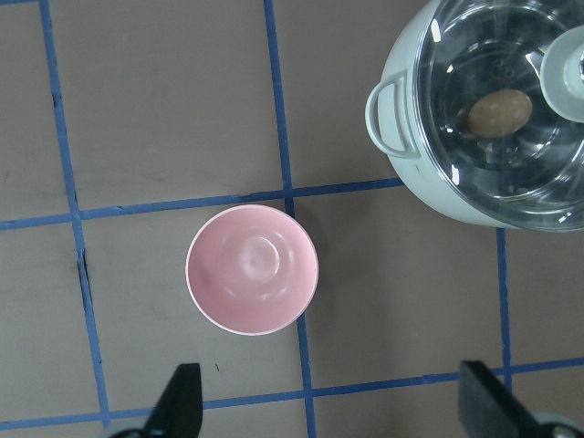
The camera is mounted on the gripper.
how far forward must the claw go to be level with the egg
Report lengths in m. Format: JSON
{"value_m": 0.253}
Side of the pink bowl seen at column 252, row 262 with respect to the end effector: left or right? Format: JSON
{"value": "left"}
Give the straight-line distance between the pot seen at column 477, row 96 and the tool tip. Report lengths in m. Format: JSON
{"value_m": 0.365}
